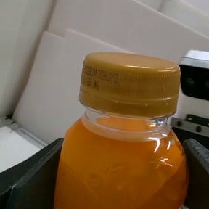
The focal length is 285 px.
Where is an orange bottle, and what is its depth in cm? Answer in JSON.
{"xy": [120, 174], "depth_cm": 10.5}
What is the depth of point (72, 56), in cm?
93.9
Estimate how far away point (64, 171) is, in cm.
11.1
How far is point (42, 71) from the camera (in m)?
0.980
